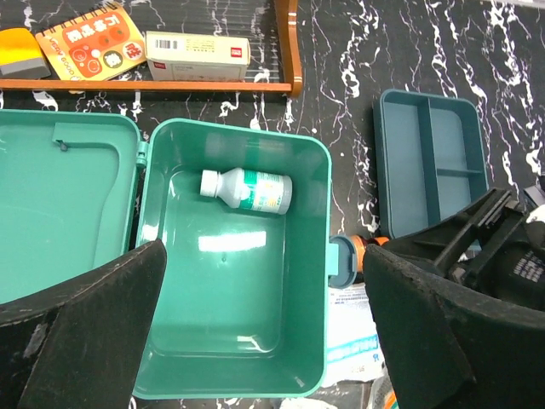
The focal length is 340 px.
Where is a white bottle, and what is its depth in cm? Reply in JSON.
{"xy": [244, 189], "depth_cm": 35.8}
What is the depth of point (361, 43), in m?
0.489
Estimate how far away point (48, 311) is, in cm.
7.2
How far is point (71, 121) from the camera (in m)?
0.293
